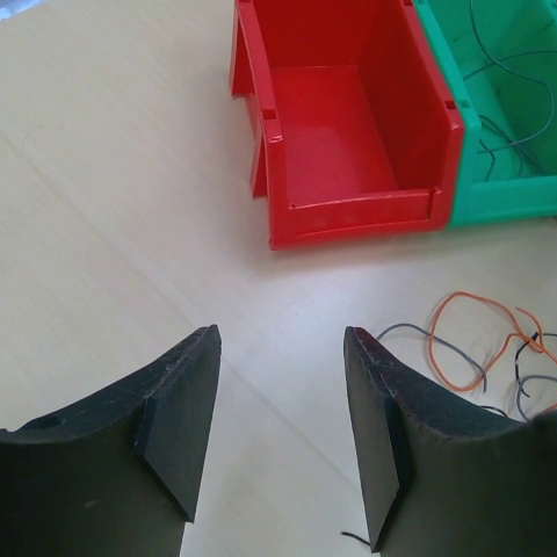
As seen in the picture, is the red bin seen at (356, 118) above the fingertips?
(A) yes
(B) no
A

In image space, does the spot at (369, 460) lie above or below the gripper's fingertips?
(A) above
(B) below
B

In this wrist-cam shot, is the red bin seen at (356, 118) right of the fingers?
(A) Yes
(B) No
A

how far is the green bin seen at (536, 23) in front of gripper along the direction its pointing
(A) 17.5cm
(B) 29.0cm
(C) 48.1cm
B

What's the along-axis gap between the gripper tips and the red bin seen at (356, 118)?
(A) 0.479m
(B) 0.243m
B

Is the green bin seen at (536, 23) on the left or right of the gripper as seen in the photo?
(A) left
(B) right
B

